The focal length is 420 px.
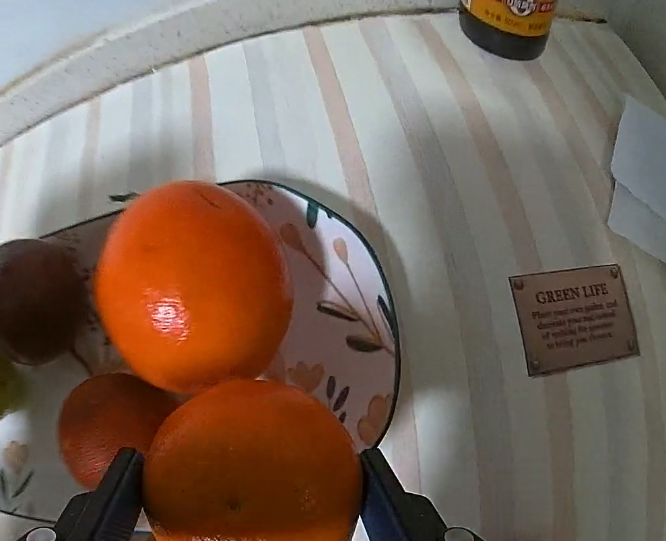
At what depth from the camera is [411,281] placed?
0.196 metres

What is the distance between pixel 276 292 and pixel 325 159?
0.108 meters

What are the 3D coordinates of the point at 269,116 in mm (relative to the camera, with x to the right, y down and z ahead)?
(-34, -92, 236)

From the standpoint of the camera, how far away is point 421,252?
0.200m

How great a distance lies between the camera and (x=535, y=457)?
16.4cm

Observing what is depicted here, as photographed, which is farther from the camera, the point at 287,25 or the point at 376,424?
the point at 287,25

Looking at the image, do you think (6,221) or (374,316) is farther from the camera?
(6,221)

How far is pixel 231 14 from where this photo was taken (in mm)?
242

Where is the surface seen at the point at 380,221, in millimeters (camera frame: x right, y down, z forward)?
(24, -25, 207)

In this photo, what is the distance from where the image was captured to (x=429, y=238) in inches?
7.96

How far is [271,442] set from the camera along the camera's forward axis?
0.088 metres

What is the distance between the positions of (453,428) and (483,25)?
9.40 inches

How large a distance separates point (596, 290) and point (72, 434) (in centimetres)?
25.1

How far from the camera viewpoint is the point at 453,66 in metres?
0.239

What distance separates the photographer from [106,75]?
25.6 centimetres

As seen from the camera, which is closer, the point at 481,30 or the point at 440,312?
the point at 440,312

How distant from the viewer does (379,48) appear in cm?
24.8

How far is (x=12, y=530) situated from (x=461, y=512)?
263 mm

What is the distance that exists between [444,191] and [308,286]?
8.9 cm

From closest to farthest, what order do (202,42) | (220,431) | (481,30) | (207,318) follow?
1. (220,431)
2. (207,318)
3. (481,30)
4. (202,42)

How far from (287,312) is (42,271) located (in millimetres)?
114

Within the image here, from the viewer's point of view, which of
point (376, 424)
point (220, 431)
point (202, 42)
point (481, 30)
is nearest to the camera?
point (220, 431)

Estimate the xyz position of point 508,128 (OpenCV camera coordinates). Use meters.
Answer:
(0.105, -0.086, 0.221)
